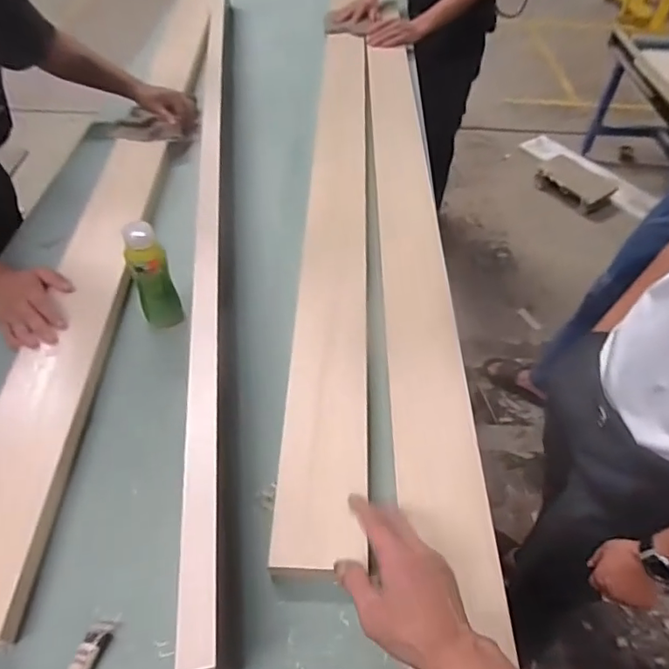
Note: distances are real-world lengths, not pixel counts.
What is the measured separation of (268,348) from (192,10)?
1186 mm

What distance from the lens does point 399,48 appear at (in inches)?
58.66

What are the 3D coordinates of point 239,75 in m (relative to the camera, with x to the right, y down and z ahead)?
(-0.267, -0.729, 1.469)

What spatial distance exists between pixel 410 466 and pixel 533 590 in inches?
39.70

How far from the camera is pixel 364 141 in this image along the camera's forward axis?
1.16m

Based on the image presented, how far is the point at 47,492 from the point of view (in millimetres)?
616

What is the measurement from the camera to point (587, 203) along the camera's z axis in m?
2.49

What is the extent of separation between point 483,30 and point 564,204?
3.794 ft

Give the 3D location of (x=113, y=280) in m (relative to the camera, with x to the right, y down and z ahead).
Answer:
(-0.361, -0.088, 0.854)

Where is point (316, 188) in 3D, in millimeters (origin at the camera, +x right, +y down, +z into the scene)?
(-36, -290, 1036)

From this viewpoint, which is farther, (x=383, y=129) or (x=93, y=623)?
(x=383, y=129)

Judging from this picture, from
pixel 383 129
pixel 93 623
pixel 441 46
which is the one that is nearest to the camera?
pixel 93 623

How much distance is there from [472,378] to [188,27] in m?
1.41

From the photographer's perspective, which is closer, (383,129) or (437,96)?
(383,129)

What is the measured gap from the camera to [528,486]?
1612 millimetres

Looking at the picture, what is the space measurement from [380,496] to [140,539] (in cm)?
29.1

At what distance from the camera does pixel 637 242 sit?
129.0cm

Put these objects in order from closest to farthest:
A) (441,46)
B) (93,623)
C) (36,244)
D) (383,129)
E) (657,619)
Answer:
(93,623), (36,244), (383,129), (657,619), (441,46)

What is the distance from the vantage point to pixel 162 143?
3.664 ft

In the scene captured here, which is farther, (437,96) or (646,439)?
(437,96)

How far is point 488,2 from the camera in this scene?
1657 mm

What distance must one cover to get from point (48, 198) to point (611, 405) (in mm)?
1092

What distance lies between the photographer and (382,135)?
1179 millimetres
